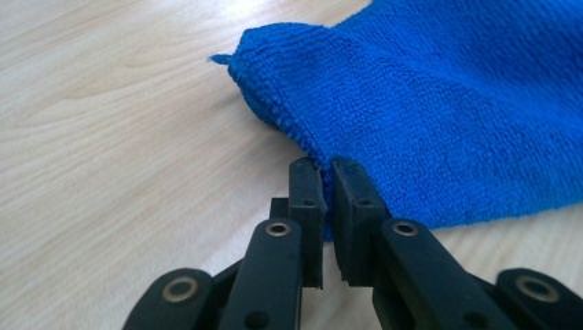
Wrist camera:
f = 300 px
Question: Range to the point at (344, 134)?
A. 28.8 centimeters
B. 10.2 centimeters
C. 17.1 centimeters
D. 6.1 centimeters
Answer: B

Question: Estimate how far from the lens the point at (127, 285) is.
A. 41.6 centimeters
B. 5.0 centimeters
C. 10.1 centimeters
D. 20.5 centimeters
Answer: C

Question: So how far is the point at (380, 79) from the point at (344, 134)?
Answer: 2.6 centimeters

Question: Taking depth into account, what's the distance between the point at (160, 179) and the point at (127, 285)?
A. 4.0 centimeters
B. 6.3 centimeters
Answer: A

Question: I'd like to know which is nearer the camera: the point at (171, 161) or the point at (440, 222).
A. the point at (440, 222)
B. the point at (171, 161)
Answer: A

